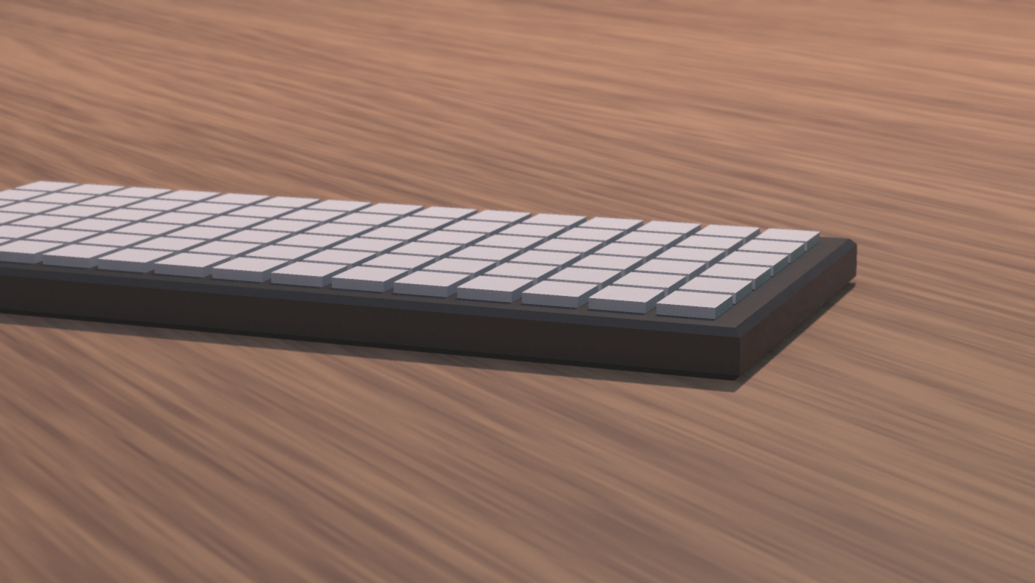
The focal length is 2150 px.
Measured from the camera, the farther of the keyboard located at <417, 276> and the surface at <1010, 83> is the surface at <1010, 83>.
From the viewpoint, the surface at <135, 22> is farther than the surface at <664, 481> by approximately 1069 millimeters.
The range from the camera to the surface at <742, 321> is 554 millimeters.
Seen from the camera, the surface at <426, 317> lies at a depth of 578 millimeters.
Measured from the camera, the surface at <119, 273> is 619 millimeters away.
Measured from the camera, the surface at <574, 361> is 564 millimeters away.
